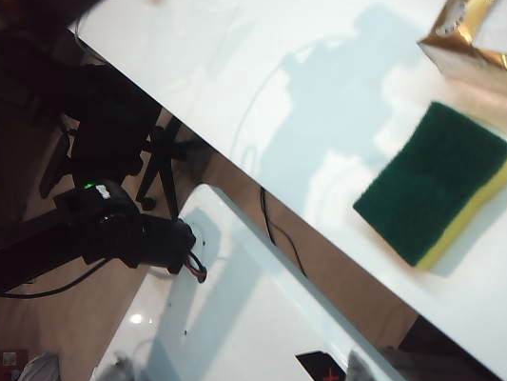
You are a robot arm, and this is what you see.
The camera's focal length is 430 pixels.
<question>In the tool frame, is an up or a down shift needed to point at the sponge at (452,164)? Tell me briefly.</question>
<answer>Go down.</answer>
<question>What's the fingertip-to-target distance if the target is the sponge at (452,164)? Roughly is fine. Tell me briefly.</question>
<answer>Distance from the fingertips to the sponge at (452,164): 9 inches.</answer>
